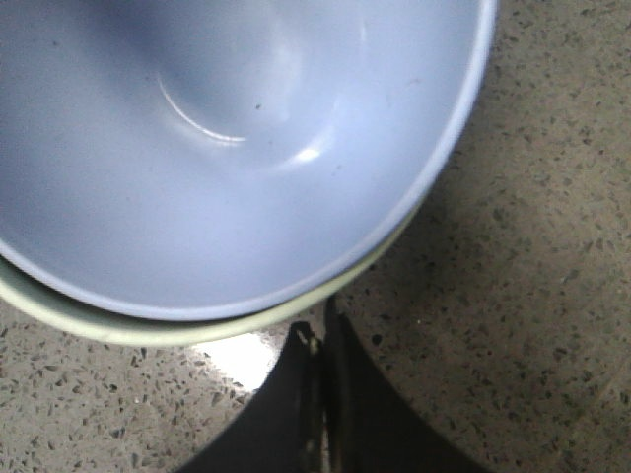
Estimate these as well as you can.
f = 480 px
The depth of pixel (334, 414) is 86 millimetres.
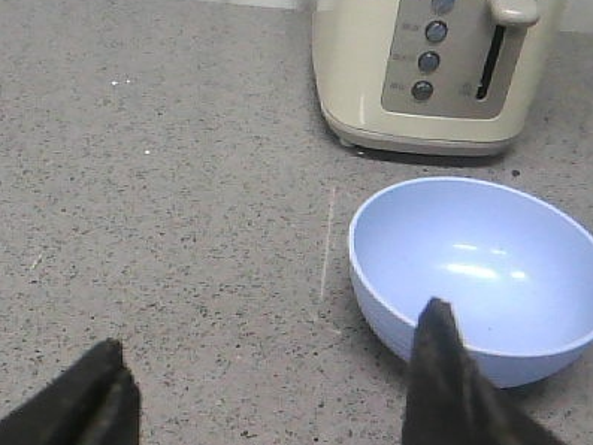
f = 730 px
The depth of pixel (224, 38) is 665 millimetres.
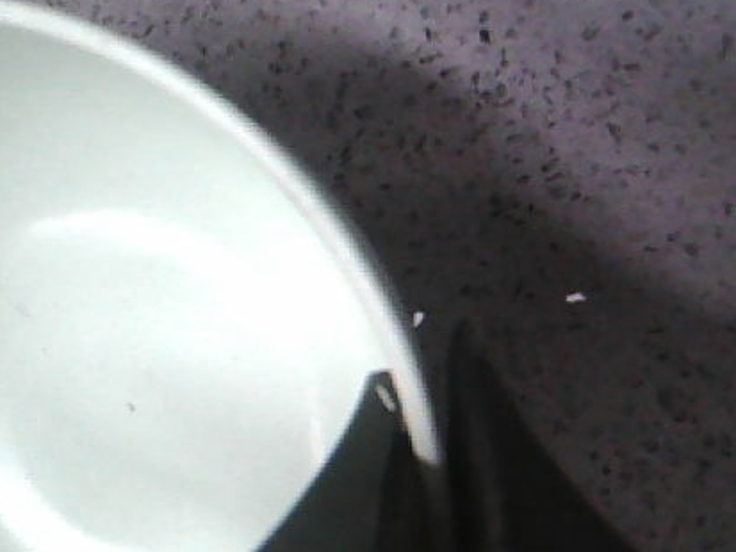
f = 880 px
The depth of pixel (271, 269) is 144 millimetres.
